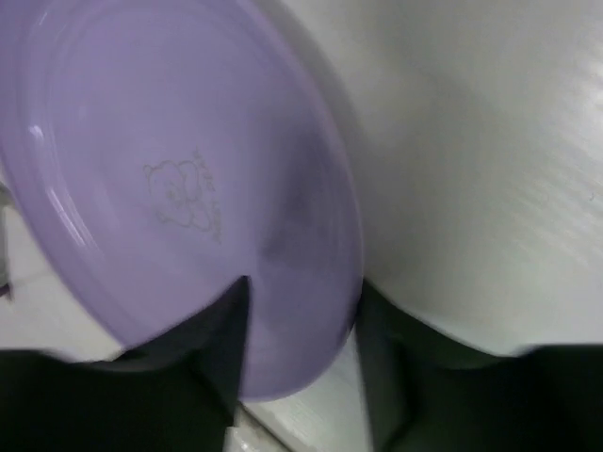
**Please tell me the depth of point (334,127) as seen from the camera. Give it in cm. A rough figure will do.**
Around 12 cm

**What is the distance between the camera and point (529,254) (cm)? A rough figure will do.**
Around 11 cm

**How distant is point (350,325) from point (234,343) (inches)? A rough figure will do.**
Around 2 in

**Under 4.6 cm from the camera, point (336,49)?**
No

